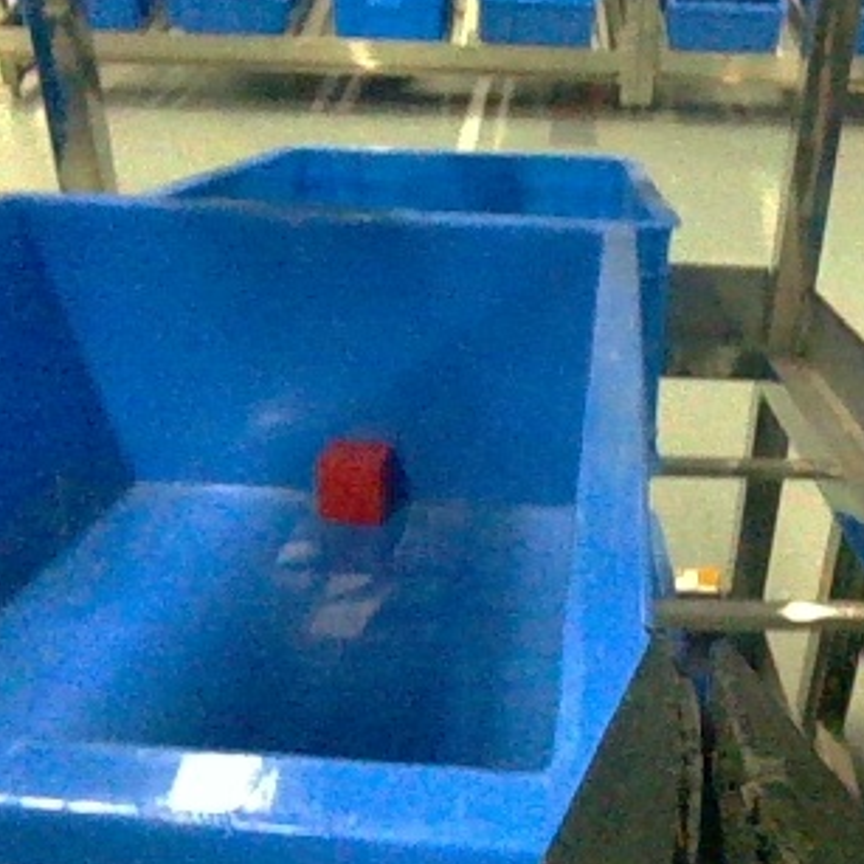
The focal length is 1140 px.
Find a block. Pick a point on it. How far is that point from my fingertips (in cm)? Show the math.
Where the fingertips would meet: pixel (692, 680), depth ≈ 10.1 cm
Block: pixel (358, 477), depth ≈ 62.6 cm
Ahead = object depth - fingertip depth = 62.6 - 10.1 = 52.5 cm
Right of the fingertips ≈ -13.8 cm
Down from the fingertips ≈ 0.6 cm
Straight-line distance = sqrt(ahead^2 + right^2 + down^2) = sqrt(52.5^2 + (-13.8)^2 + 0.6^2) = 54.3 cm
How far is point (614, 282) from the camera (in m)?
0.498
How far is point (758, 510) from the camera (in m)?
1.154
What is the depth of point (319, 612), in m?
0.552
